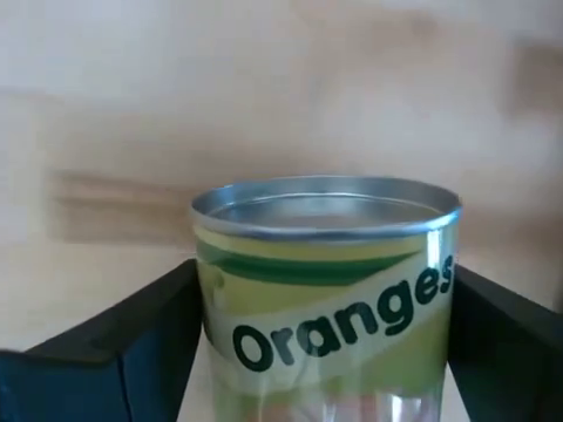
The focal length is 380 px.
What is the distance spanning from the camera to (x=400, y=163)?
11.7 cm

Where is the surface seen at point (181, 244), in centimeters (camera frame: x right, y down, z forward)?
(-3.0, 1.0, 11.1)

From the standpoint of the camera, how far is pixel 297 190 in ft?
0.356

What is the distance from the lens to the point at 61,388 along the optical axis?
0.046 m

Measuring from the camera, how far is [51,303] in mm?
108

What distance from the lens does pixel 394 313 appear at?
0.237 feet

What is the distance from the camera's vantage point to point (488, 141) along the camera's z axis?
0.396 ft

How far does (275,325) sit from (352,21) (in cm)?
8.6

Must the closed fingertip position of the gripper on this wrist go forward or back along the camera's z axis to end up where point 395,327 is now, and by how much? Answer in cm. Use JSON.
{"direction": "back", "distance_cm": 3.6}

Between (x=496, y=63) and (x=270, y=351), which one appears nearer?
(x=270, y=351)

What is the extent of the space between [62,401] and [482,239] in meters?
0.126

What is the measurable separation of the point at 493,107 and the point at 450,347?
0.076 meters

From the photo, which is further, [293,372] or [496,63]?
[496,63]

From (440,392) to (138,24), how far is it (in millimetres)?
117

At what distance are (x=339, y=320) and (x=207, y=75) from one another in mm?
73

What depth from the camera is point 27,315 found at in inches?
4.25

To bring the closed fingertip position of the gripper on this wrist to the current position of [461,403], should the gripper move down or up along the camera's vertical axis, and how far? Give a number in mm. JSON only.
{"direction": "down", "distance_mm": 52}

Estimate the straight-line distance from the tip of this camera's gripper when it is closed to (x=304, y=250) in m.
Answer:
0.043

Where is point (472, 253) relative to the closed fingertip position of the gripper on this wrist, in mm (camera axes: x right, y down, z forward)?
(56, -4, 19)

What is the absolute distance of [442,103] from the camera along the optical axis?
11.6 cm

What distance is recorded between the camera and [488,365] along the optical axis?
0.077 meters

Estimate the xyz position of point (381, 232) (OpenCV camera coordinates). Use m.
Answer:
(0.018, 0.004, 0.068)

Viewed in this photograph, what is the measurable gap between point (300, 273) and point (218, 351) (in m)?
0.029

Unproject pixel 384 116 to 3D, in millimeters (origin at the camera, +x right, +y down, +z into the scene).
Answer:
(31, -28, 114)

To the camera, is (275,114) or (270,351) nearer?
(270,351)
